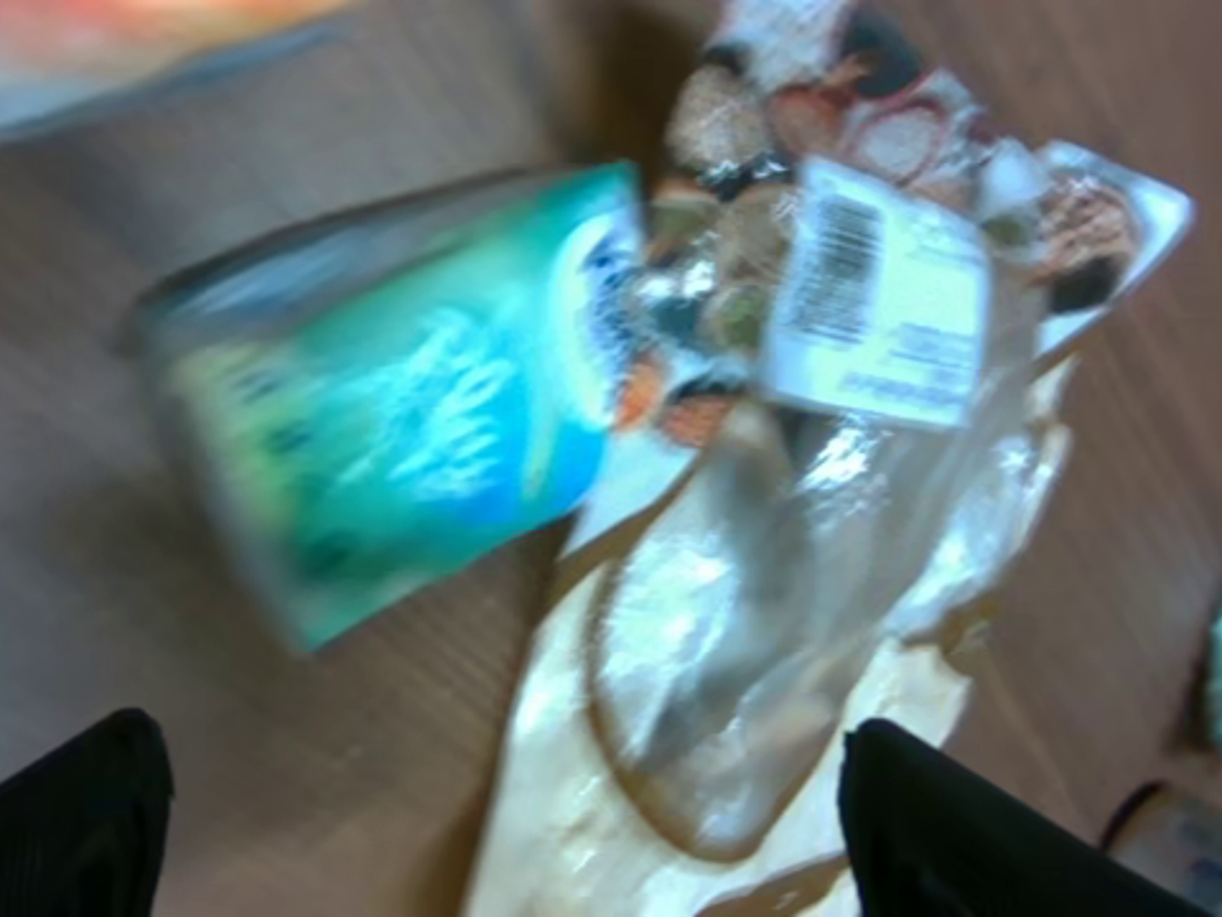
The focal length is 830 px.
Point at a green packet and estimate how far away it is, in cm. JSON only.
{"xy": [388, 352], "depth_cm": 12.0}
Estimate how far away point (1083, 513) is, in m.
0.267
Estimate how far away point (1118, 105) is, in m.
0.227
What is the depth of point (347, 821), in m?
0.161
